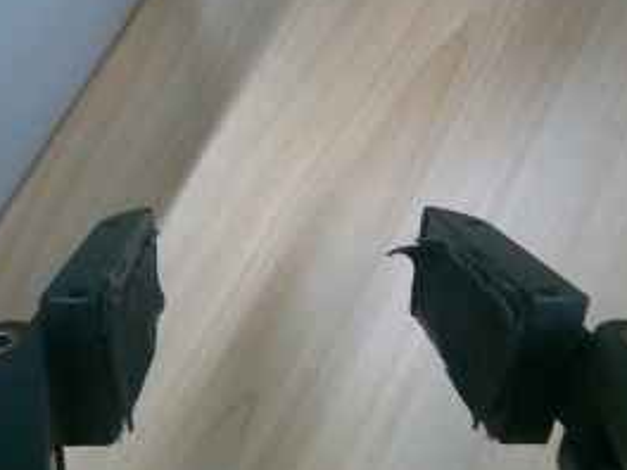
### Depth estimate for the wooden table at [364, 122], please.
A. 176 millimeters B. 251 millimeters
A

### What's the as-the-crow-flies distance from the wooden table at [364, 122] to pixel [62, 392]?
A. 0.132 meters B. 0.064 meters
A

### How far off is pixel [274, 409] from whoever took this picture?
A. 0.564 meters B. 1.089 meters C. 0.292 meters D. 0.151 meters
D

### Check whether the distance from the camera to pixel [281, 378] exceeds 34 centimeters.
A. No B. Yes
A

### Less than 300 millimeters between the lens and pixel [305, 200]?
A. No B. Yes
B

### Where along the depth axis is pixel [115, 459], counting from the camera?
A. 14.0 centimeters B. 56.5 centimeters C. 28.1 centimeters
A

